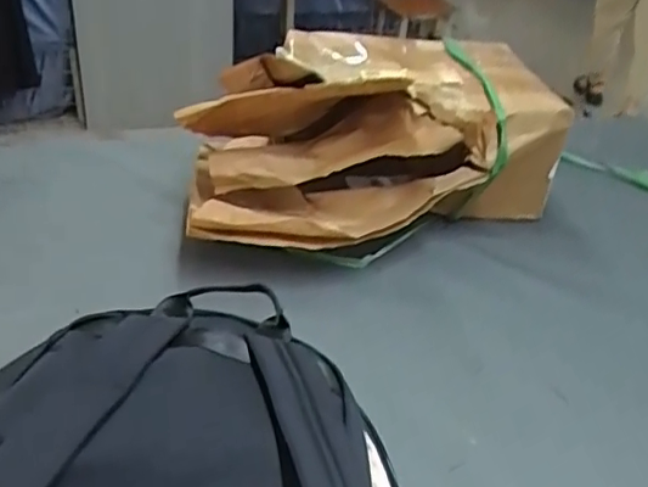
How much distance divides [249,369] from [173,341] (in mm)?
71

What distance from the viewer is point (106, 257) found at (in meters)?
0.921

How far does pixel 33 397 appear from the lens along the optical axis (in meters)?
0.513

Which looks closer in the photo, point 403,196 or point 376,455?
point 376,455

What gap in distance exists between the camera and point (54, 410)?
1.645 ft

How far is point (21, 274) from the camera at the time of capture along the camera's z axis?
0.938 meters

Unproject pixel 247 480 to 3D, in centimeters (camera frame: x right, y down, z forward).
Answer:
(-5.1, 15.8, 46.5)

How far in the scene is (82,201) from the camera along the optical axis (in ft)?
2.931

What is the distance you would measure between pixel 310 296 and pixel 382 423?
180 mm

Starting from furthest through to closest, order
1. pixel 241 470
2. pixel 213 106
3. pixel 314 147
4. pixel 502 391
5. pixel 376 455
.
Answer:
pixel 314 147
pixel 213 106
pixel 502 391
pixel 376 455
pixel 241 470

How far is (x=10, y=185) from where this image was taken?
89.6cm

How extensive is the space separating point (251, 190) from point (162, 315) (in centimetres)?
23.7

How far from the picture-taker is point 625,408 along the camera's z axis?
626 millimetres

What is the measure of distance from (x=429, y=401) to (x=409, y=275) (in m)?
0.187

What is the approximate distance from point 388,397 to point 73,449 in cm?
26.3

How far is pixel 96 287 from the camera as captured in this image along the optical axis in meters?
0.937

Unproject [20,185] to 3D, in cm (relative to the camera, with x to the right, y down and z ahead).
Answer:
(-38.7, -7.4, 88.5)

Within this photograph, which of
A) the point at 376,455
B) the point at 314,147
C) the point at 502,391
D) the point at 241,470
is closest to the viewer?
the point at 241,470

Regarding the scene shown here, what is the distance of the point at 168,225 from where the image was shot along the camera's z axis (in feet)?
2.841

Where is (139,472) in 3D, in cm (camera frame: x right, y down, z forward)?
(-12.5, 15.5, 47.1)

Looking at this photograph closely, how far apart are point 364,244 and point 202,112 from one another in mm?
229

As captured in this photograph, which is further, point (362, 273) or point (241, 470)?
point (362, 273)

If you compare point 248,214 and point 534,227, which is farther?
point 534,227
